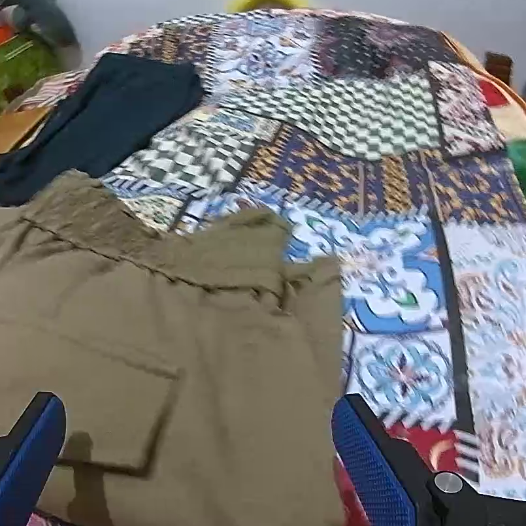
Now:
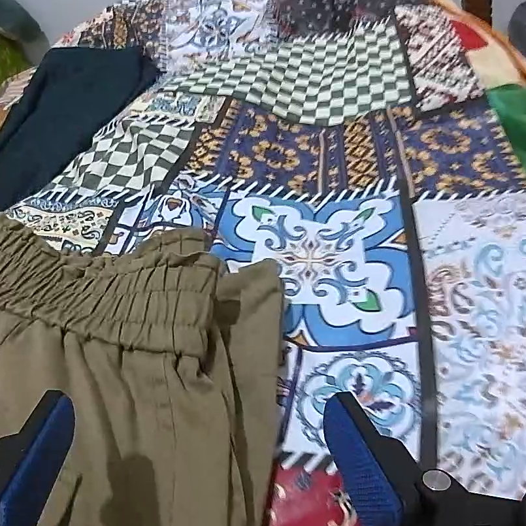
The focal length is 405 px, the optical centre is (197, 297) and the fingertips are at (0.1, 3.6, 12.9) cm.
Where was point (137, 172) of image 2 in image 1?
[203, 172]
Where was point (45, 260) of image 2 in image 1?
[125, 218]
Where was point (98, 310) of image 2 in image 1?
[182, 259]
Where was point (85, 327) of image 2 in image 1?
[172, 271]
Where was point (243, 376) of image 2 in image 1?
[316, 333]
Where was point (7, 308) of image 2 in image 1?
[92, 250]
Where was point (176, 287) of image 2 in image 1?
[256, 244]
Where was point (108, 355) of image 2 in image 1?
[195, 294]
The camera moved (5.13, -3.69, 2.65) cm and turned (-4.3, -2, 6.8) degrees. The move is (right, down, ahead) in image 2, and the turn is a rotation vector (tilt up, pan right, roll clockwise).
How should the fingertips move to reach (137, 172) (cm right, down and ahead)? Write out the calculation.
Match in image 1: (203, 172)
Lens distortion: small
Corrected for the turn = (203, 172) rotated by (4.3, 2, -6.8) degrees = (200, 137)
Disparity in x = 200 - 137 = 63 px
Pixels from centre = 200 - 197 = 3 px
Depth = (focal length × move right - pixels from centre × move ahead) / disparity = (405 × 5.13 - 3 × 2.65) / 63 = (2077.65 - 7.95) / 63 = 2069.7 / 63 = 32.9 cm
Right of the camera ≈ -5.1 cm
Down from the camera ≈ -10.6 cm
Offset = (right, down, depth) - fingertips = (-5.1, -10.6, 32.9) - (0.1, 3.6, 12.9) = (-5.2, -14.2, 20.0) cm
Would closing now pinch that exact spot? no
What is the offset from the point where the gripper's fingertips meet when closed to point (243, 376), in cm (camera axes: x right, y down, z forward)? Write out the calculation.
Match in image 1: (316, 333)
Lens distortion: small
Corrected for the turn = (316, 333) rotated by (4.3, 2, -6.8) degrees = (333, 288)
Disparity in x = 333 - 243 = 90 px
Pixels from centre = 333 - 197 = 136 px
Depth = (focal length × move right - pixels from centre × move ahead) / disparity = (405 × 5.13 - 136 × 2.65) / 90 = (2077.65 - 360.4) / 90 = 1717.25 / 90 = 19.1 cm
Right of the camera = (x - centre x) × depth / focal length = (243 - 197) × 19.1 / 405 = 2.2 cm
Down from the camera = (y - centre y) × depth / focal length = (376 - 297) × 19.1 / 405 = 3.7 cm
Offset = (right, down, depth) - fingertips = (2.2, 3.7, 19.1) - (0.1, 3.6, 12.9) = (2.1, 0.1, 6.2) cm
Would closing now pinch that exact spot? no
